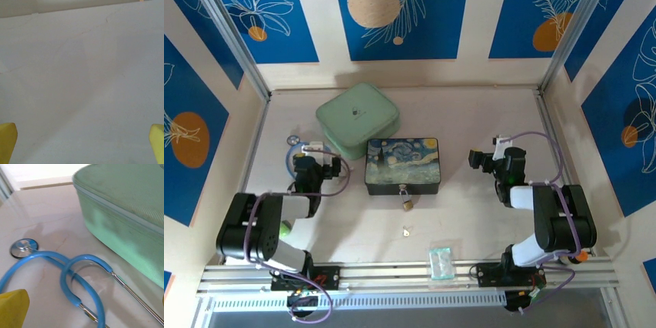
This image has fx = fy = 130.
- For alignment with the blue stethoscope near (64, 279), is a left correction of the hand required? Yes or no?
- yes
- Distance the end effector must still advance to come level with the blue stethoscope near (64, 279), in m? Round it.
- About 0.07 metres, forward only.
